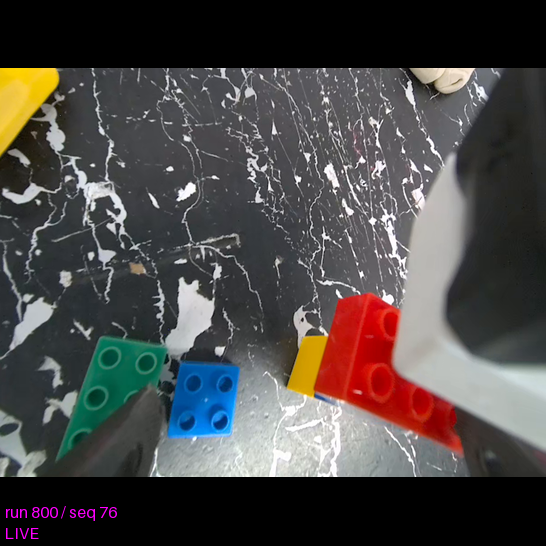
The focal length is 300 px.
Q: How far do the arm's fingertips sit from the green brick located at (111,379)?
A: 10.4cm.
